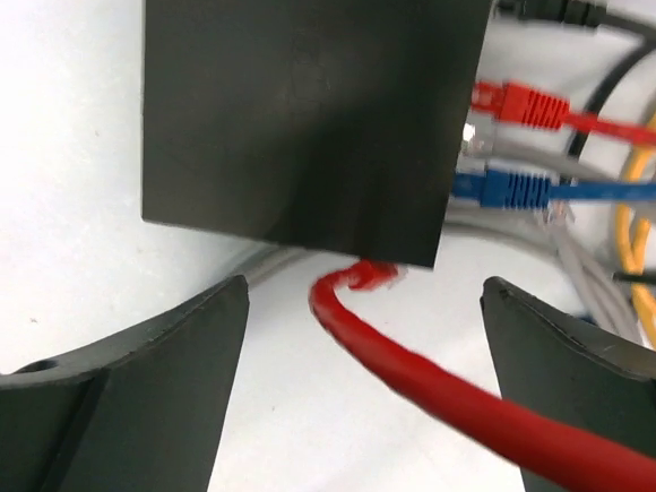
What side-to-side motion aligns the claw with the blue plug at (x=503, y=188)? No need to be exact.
Right by 5 centimeters.

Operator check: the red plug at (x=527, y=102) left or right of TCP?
Right.

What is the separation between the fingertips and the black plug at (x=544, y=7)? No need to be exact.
11 centimeters.

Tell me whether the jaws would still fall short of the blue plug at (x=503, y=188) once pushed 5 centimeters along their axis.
No.

